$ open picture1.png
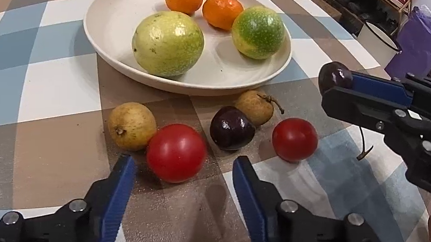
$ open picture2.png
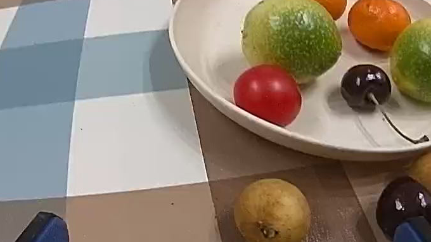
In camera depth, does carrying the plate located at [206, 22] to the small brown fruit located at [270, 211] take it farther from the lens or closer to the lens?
closer
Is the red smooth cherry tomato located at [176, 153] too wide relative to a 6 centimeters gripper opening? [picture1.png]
no
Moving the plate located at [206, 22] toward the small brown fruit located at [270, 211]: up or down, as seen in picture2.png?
down
